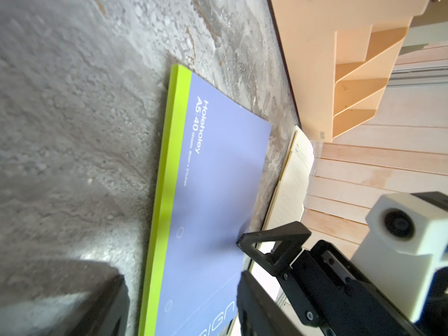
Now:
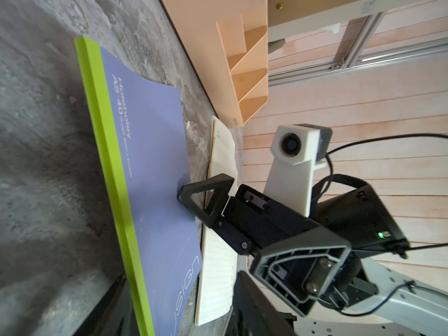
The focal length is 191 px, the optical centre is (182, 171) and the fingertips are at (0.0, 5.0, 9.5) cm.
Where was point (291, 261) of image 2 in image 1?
out of view
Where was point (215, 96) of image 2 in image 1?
[305, 104]
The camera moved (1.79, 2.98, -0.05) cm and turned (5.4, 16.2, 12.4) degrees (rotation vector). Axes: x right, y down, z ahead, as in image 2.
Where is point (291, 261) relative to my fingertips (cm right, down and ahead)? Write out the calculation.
Match in image 1: out of view, so can't triangulate
Depth by eye ≈ 14.7 cm
Right of the camera ≈ 8.4 cm
Down from the camera ≈ 6.5 cm
From the fingertips = (right, down, depth) − fingertips = (8.4, 6.5, 14.7) − (0.0, 5.0, 9.5) = (8.4, 1.5, 5.2) cm
Would closing now pinch that exact spot? no
